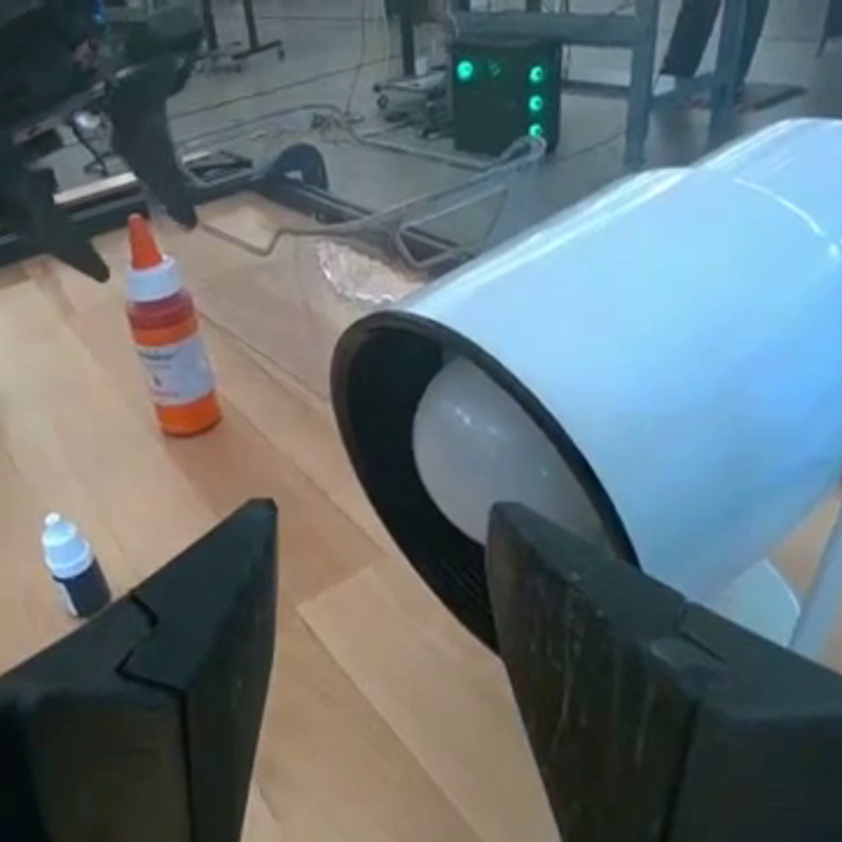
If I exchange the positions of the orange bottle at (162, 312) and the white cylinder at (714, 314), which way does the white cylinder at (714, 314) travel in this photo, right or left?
left
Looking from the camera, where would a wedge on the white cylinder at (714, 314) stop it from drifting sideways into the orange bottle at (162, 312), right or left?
left
